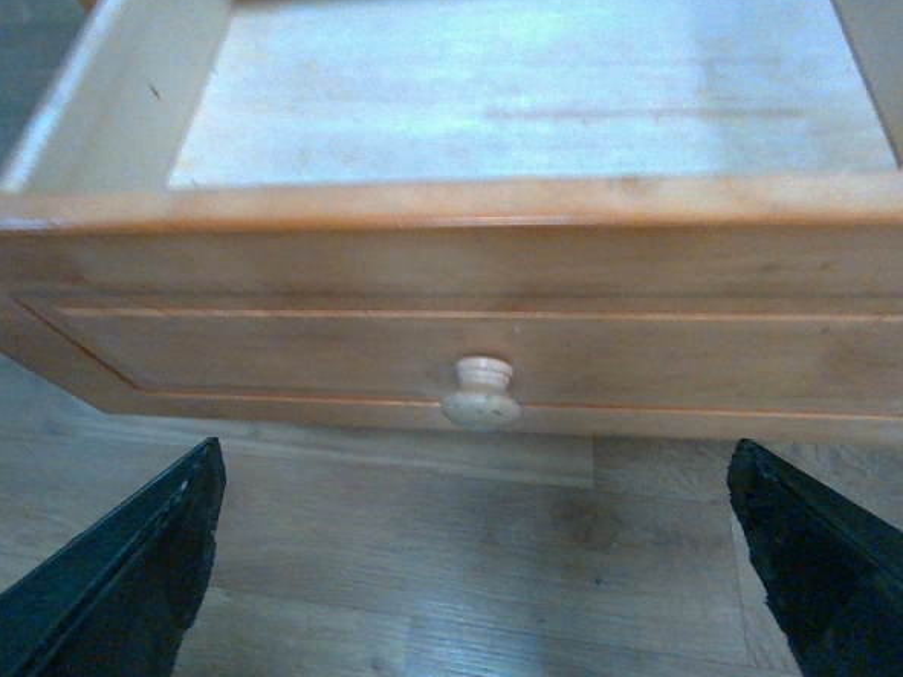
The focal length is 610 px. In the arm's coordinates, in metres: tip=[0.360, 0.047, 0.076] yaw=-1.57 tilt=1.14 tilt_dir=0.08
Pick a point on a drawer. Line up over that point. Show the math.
Drawer: at (233, 271)
Going straight down, the gripper lands at: (522, 671)
Gap right in the image ≈ -0.061 m
Gap up in the image ≈ 0.064 m
Image right, in the arm's axes = (cos(yaw), sin(yaw)) = (cos(-1.57), sin(-1.57)) = (0.001, -1.000)
Image up, in the arm's axes = (-sin(yaw), cos(yaw)) = (1.000, 0.001)
Move = gap right · image right + gap up · image up = -0.061 · (0.001, -1.000) + 0.064 · (1.000, 0.001) = (0.064, 0.061) m
New position = tip + move = (0.360, 0.047) + (0.064, 0.061) = (0.424, 0.108) m
Distance to move = √(0.064² + 0.061²) = 0.088 m
Lined up already (within 0.02 m)? 0.088 ≥ 0.02, so no
